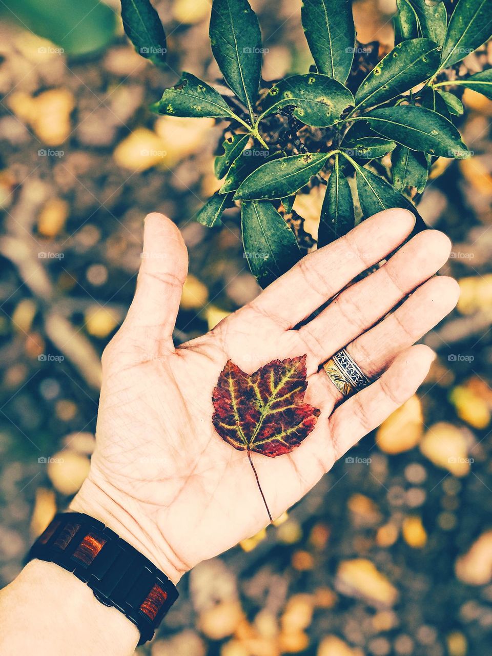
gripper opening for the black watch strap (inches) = 1
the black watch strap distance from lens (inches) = 9
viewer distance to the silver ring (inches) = 10
